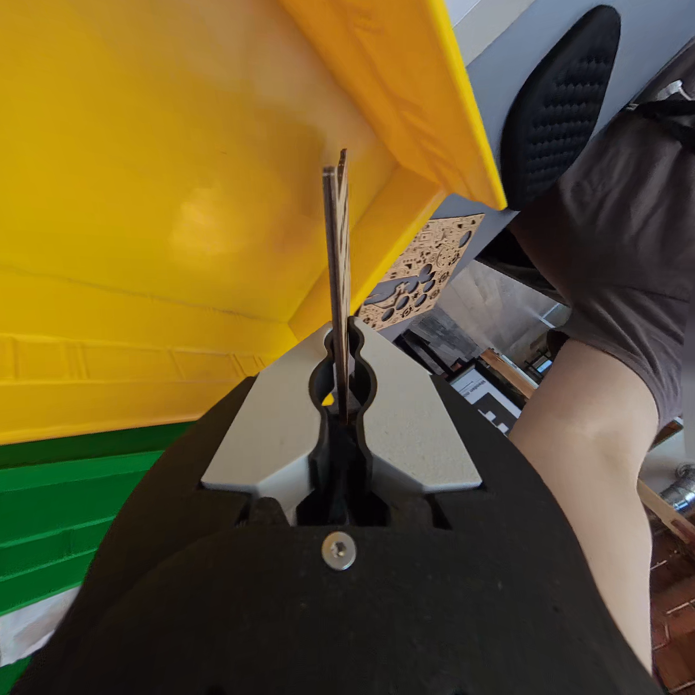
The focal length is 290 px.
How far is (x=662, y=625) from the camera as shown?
317.7 centimetres

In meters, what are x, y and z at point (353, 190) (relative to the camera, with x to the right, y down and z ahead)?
(0.005, -0.130, 0.240)

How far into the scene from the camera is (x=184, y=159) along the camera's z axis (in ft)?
0.533

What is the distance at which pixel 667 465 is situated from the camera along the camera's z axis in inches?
155.05

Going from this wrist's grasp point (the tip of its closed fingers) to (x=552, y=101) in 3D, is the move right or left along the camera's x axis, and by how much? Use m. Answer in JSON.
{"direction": "right", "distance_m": 0.196}

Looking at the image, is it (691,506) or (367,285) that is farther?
(691,506)

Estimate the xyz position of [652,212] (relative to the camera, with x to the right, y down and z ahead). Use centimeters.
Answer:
(43.1, -19.1, 41.3)

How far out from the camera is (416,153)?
20.3 centimetres

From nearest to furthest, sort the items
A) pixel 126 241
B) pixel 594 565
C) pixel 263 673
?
pixel 263 673 → pixel 126 241 → pixel 594 565

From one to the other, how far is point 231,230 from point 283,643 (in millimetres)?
219

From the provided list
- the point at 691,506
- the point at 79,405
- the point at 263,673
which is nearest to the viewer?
the point at 263,673

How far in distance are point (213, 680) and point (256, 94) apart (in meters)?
0.221

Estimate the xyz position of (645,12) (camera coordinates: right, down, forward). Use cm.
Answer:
(29.9, -33.6, 29.2)

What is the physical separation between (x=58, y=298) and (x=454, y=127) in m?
0.226

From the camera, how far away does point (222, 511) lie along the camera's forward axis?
60 mm

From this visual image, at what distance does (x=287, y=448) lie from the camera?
0.072 metres

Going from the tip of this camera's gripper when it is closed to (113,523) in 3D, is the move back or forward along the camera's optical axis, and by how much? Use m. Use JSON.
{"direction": "back", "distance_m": 0.095}

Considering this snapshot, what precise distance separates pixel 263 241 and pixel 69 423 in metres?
0.163

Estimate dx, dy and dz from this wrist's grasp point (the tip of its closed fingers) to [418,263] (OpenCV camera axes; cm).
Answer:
(9.0, -9.2, 21.5)

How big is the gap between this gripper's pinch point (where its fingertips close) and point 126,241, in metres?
0.142

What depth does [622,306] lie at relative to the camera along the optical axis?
379 mm

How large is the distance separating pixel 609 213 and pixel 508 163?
250 millimetres

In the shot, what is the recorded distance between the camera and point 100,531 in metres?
0.306

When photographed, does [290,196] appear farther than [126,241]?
Yes

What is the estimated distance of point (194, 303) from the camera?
0.757ft

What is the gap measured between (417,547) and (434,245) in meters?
0.360

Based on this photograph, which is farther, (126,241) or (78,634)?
(126,241)
